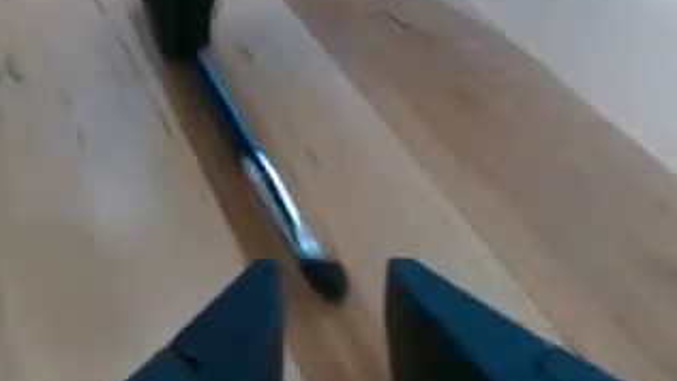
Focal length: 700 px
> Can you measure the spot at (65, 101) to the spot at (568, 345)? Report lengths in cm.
13.7 centimeters.
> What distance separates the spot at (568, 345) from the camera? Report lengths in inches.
4.9 inches.
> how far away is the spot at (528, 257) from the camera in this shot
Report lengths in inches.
5.5 inches.
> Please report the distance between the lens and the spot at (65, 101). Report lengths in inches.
7.2 inches.
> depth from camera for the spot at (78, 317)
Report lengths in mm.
134 millimeters.
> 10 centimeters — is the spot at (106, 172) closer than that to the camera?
Nope.
